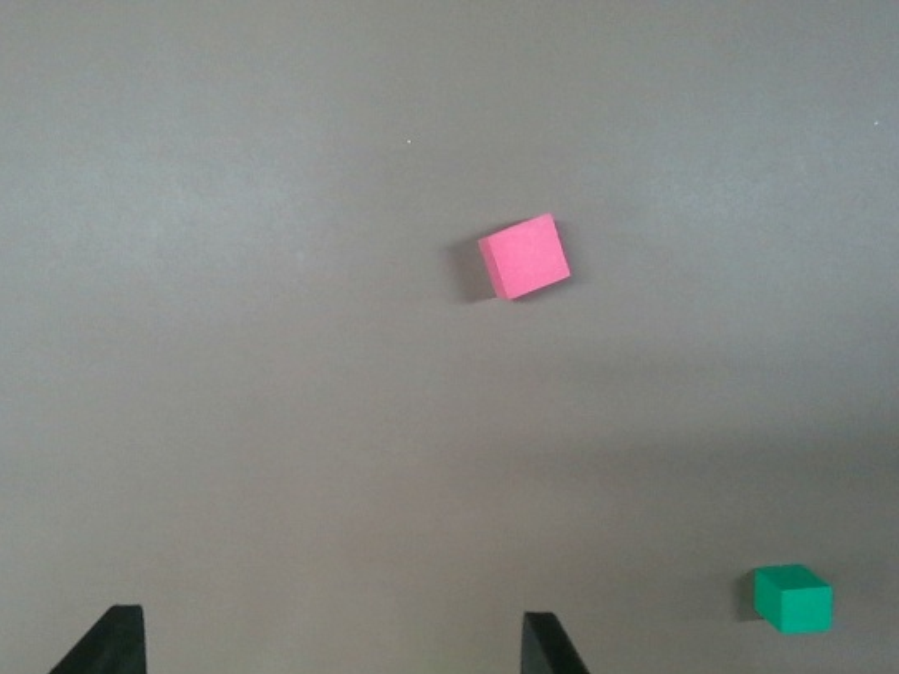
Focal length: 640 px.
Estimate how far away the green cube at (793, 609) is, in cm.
64.0
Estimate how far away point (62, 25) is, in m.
0.59
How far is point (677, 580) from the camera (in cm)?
69.2
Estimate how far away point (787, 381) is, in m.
0.65
